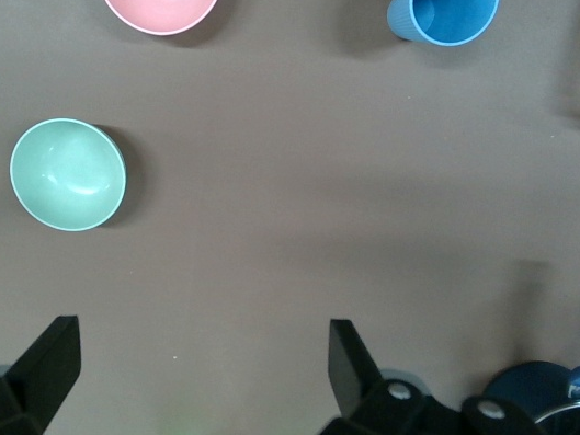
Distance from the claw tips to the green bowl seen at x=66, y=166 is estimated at forty-three centimetres.
